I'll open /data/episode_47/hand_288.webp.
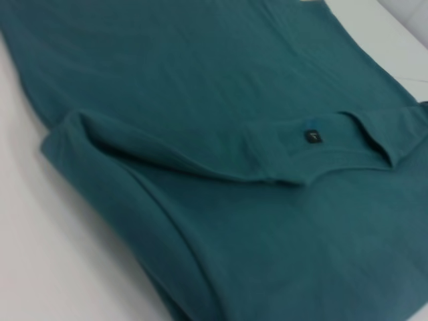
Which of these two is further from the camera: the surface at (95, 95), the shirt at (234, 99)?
the shirt at (234, 99)
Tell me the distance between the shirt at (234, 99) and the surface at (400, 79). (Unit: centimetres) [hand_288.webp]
38.2 cm
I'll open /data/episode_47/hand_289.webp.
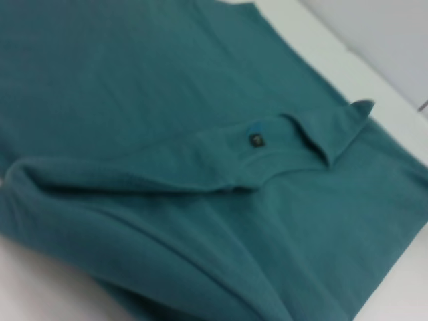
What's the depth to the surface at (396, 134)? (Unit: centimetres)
61.8 cm
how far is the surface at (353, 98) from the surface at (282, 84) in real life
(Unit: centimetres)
16.0 cm
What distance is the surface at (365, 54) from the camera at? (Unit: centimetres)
87.7 cm
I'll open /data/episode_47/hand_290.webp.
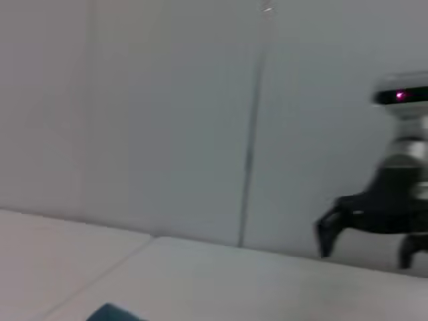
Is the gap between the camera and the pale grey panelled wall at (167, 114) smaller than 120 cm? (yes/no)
yes
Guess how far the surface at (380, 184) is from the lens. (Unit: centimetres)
45.7 cm
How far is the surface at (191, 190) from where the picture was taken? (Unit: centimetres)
88.5 cm
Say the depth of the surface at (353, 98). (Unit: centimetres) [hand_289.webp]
63.4 cm
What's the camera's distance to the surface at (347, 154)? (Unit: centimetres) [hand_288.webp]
40.1 cm
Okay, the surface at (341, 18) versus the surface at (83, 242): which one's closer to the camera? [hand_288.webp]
the surface at (83, 242)
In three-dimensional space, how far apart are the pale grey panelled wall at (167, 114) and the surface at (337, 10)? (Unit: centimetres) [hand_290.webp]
38.6 cm
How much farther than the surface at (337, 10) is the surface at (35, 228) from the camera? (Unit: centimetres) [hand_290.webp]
17.3 cm
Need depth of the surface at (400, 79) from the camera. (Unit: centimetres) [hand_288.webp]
63.6 cm
